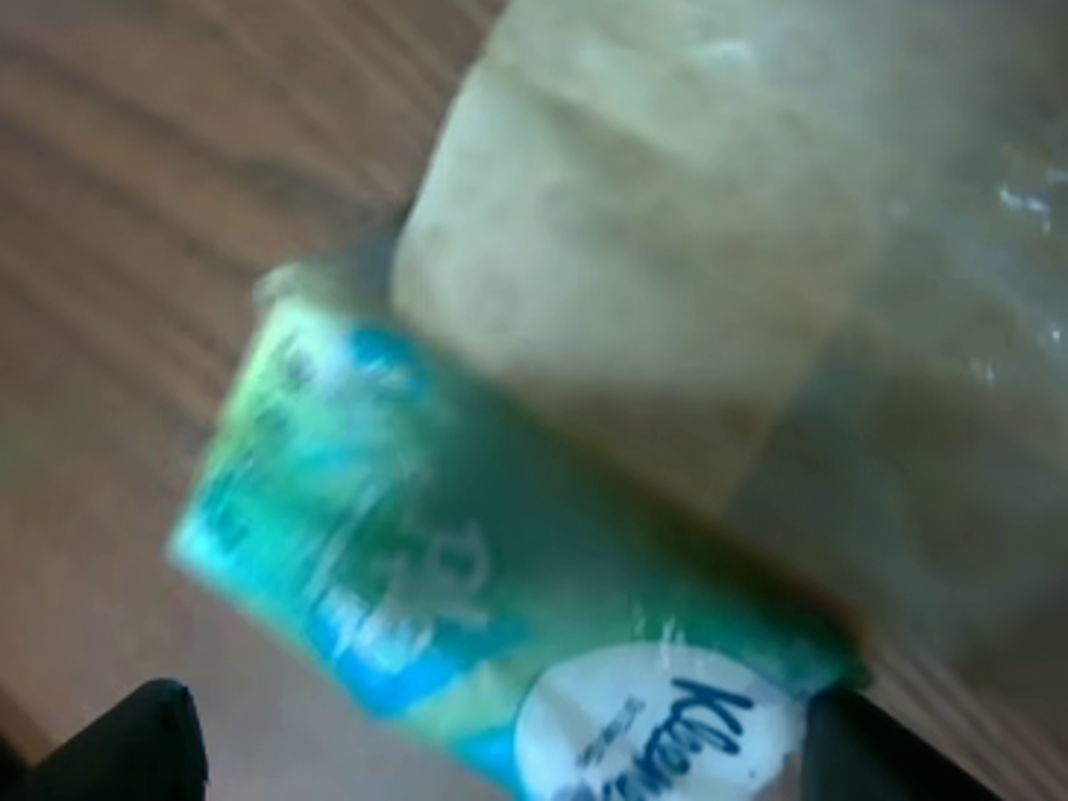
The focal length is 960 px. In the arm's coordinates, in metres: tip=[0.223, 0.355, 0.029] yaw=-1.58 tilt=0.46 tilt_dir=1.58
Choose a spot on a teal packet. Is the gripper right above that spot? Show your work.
Teal packet: pixel (544, 623)
Going straight down, the gripper lands at: (567, 670)
Gap right in the image ~ -0.004 m
Gap up in the image ~ 0.003 m
Image right, in the arm's axes = (cos(yaw), sin(yaw)) = (cos(-1.58), sin(-1.58)) = (-0.009, -1.000)
Image up, in the arm's axes = (-sin(yaw), cos(yaw)) = (1.000, -0.009)
Move = gap right * image right + gap up * image up = -0.004 * (-0.009, -1.000) + 0.003 * (1.000, -0.009) = (0.003, 0.004) m
Goal = tip + move = (0.223, 0.355) + (0.003, 0.004) = (0.226, 0.359) m
Length of the move = sqrt(0.003**2 + 0.004**2) = 0.005 m
Lined up (within 0.02 m)? 0.005 < 0.02, so yes
